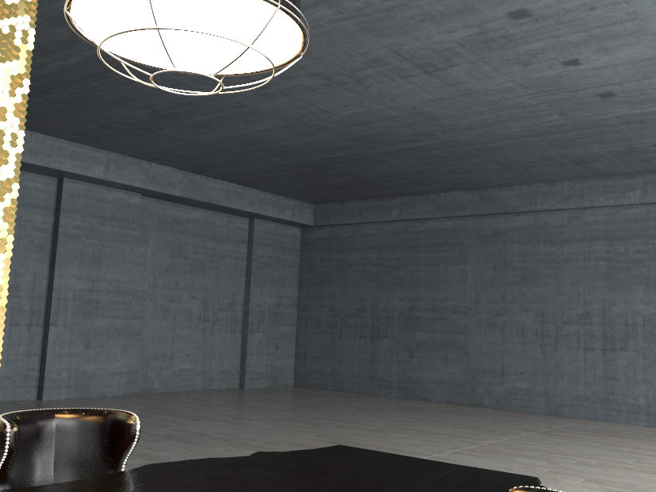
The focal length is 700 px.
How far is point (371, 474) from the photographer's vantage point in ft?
8.15

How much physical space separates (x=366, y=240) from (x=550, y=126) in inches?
269

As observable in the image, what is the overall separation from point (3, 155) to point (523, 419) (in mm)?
10030

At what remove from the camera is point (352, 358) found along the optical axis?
1587 cm

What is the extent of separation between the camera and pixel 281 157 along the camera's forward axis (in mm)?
12290

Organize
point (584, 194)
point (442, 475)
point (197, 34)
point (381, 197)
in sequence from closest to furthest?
1. point (197, 34)
2. point (442, 475)
3. point (584, 194)
4. point (381, 197)

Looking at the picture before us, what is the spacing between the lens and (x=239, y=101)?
9271mm

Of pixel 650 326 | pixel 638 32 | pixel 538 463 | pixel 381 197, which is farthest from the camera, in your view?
pixel 381 197

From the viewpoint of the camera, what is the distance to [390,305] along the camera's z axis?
50.5 ft

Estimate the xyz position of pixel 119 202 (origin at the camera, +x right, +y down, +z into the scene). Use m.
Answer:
(-3.90, -0.81, 13.16)

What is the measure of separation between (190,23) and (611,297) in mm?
11889

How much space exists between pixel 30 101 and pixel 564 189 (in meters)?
9.24

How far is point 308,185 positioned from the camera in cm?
1462

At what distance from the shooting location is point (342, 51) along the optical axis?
24.4 feet

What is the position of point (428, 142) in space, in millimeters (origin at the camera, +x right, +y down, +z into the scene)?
(1562, -1606, 10874)

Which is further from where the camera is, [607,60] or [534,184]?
[534,184]

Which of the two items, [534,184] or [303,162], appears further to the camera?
[534,184]

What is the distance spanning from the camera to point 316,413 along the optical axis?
11.7m

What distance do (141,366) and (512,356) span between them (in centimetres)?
715

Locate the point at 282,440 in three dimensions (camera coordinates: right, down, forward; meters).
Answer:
(-0.56, 2.43, 8.83)

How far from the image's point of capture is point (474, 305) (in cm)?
1417

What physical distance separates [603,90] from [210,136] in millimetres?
5864

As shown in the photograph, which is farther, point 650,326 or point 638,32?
point 650,326
